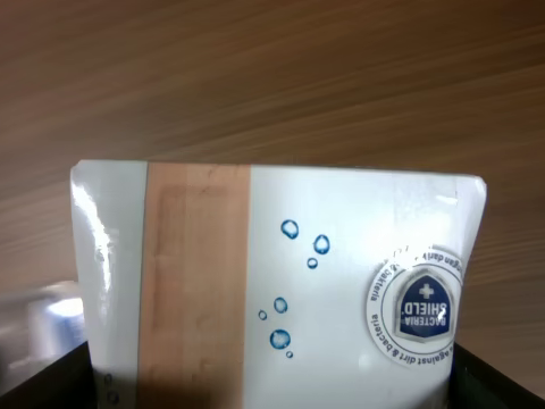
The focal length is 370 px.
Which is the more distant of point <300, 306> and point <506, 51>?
Point <506, 51>
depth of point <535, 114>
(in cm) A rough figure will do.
25 centimetres
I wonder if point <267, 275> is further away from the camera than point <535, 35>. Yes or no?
No
